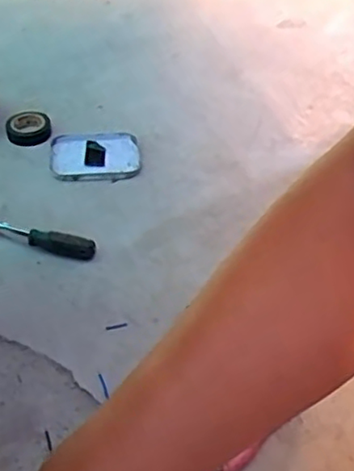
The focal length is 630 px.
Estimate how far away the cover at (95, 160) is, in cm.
75.4
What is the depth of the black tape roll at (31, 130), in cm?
79.3
